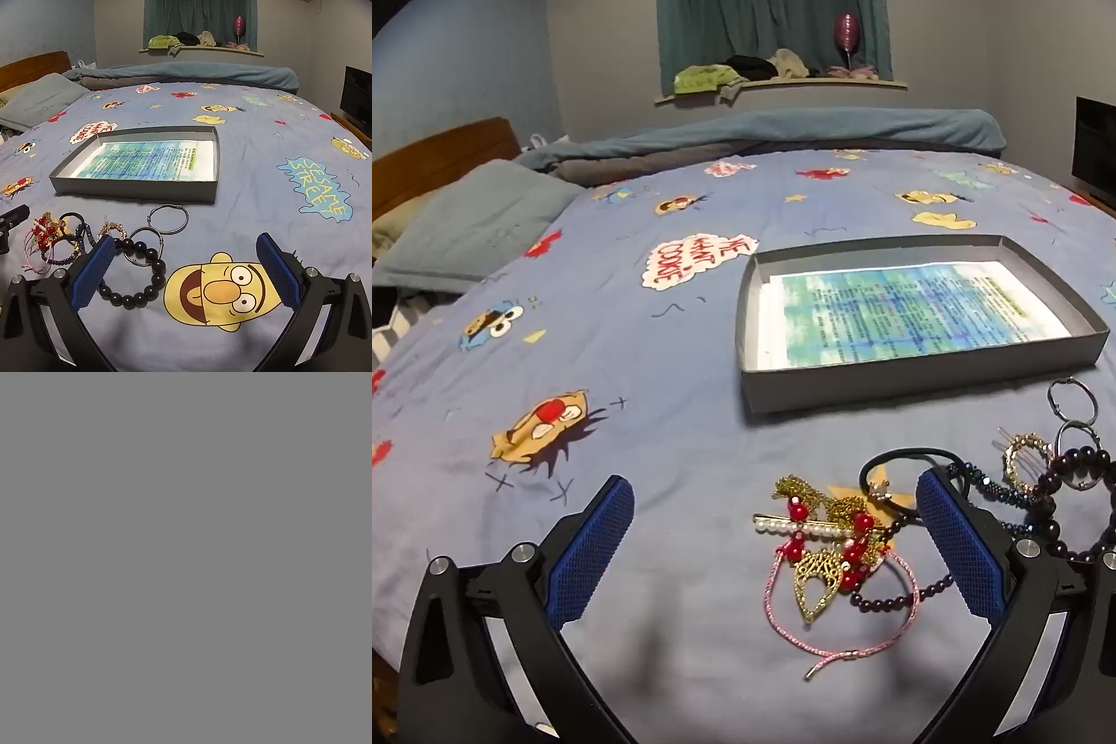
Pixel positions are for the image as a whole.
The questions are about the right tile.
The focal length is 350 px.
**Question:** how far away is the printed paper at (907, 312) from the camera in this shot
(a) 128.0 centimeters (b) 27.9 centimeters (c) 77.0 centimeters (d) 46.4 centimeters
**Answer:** (b)

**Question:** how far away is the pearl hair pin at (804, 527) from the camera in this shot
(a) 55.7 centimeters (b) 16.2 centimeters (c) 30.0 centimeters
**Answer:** (b)

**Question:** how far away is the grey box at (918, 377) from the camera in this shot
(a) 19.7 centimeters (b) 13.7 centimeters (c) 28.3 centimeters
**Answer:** (a)

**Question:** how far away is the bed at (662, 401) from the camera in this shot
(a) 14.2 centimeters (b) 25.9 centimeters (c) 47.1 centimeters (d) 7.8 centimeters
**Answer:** (b)

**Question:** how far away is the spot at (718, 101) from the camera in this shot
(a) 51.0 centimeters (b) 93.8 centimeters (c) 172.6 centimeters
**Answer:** (c)

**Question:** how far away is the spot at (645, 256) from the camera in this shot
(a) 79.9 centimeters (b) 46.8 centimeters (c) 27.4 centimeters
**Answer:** (b)

